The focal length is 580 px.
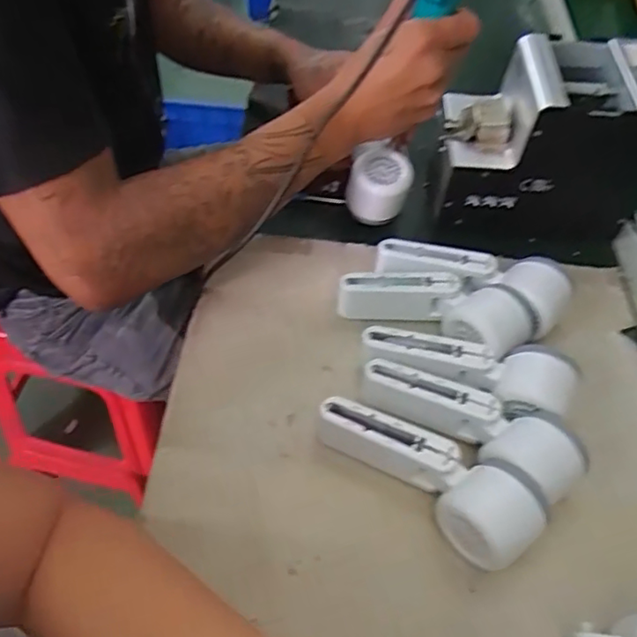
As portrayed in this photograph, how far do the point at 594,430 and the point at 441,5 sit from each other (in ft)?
1.160

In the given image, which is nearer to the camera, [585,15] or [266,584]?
[266,584]

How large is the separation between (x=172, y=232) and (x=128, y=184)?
4.8 centimetres

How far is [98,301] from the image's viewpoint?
0.462 m

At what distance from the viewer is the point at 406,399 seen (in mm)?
461

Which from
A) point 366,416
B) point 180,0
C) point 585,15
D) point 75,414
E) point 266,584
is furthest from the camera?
point 75,414

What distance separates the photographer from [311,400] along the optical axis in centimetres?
48.4

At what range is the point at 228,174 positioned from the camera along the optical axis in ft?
1.541

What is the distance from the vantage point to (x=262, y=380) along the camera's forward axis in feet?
1.610

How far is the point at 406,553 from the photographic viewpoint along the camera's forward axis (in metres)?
0.409

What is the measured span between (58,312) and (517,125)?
0.539 meters

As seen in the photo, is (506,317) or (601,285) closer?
(506,317)

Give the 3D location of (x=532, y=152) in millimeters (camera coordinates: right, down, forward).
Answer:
(187, -146, 548)

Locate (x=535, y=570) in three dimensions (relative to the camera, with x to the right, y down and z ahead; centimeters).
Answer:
(14.7, 17.4, 41.0)

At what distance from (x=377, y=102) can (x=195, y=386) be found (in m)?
0.283

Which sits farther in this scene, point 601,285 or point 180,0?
point 180,0

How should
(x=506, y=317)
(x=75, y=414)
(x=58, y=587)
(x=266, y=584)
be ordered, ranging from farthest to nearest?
(x=75, y=414)
(x=506, y=317)
(x=266, y=584)
(x=58, y=587)

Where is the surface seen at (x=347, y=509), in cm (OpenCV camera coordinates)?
(2.0, 14.0, 42.4)

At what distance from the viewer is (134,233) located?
0.436m

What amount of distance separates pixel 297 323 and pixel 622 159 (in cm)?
32.1

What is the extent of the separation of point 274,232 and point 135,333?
21.1 centimetres

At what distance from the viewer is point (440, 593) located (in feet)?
1.328

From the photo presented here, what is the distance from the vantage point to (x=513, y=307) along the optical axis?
503mm
